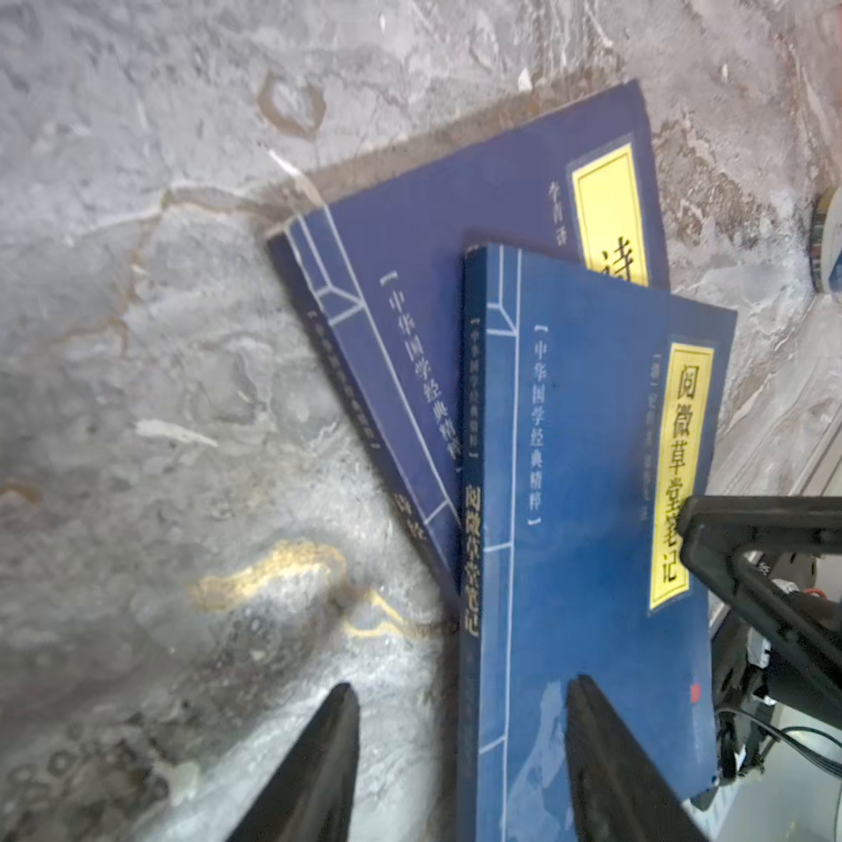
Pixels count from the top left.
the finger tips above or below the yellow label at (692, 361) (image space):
below
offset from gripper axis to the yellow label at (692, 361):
right by 8.3 cm, up by 3.2 cm
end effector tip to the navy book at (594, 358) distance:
8.8 cm
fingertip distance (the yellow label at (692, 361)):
13.4 cm
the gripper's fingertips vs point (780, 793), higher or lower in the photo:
higher
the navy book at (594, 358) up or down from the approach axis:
up
